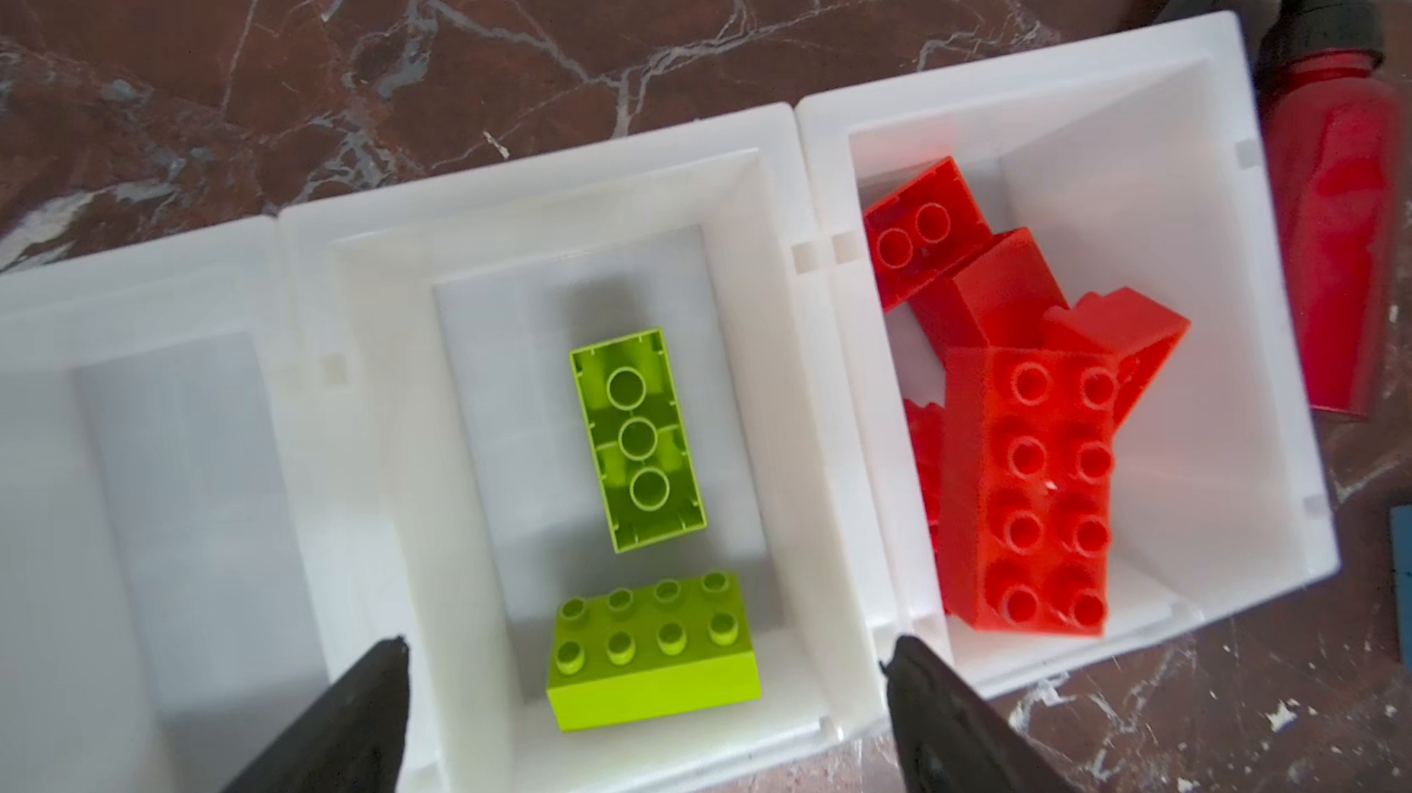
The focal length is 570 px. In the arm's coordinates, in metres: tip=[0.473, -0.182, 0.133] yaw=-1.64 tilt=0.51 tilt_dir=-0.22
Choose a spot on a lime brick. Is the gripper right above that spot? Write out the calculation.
Lime brick: at (636, 441)
Going straight down, the gripper lands at: (617, 526)
Gap right in the picture ≈ 0.006 m
Gap up in the picture ≈ 0.026 m
Picture right, in the arm's axes = (cos(yaw), sin(yaw)) = (cos(-1.64), sin(-1.64)) = (-0.069, -0.998)
Picture up, in the arm's axes = (-sin(yaw), cos(yaw)) = (0.998, -0.069)
Move = gap right · picture right + gap up · picture up = 0.006 · (-0.069, -0.998) + 0.026 · (0.998, -0.069) = (0.026, -0.008) m
New position = tip + move = (0.473, -0.182) + (0.026, -0.008) = (0.499, -0.190) m
Length of the move = √(0.026² + (-0.008)²) = 0.027 m
Lined up (within 0.02 m)? 0.027 ≥ 0.02, so no
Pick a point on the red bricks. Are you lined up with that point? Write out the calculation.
Red bricks: at (1026, 493)
Going straight down, the gripper lands at: (617, 526)
Gap right in the picture ≈ 0.095 m
Gap up in the picture ≈ 0.021 m
Picture right, in the arm's axes = (cos(yaw), sin(yaw)) = (cos(-1.64), sin(-1.64)) = (-0.069, -0.998)
Picture up, in the arm's axes = (-sin(yaw), cos(yaw)) = (0.998, -0.069)
Move = gap right · picture right + gap up · picture up = 0.095 · (-0.069, -0.998) + 0.021 · (0.998, -0.069) = (0.014, -0.096) m
New position = tip + move = (0.473, -0.182) + (0.014, -0.096) = (0.487, -0.278) m
Length of the move = √(0.014² + (-0.096)²) = 0.097 m
Lined up (within 0.02 m)? 0.097 ≥ 0.02, so no
